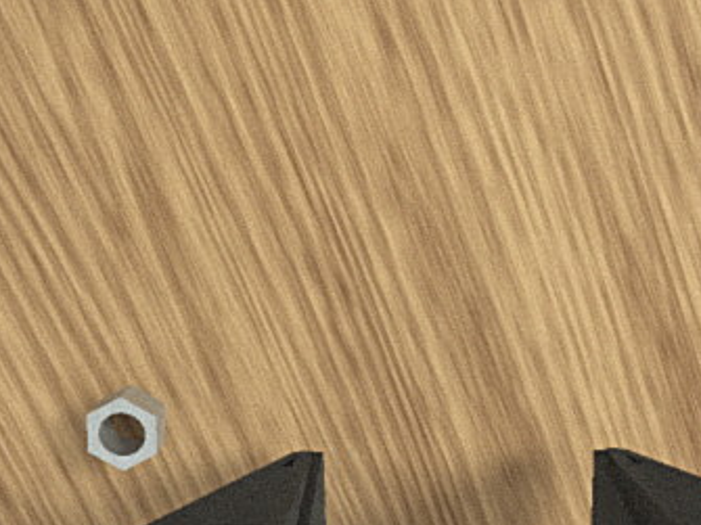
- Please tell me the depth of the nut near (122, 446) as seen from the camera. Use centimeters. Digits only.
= 16.2
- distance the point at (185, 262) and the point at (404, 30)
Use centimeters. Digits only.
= 5.8
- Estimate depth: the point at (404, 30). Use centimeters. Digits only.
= 14.5
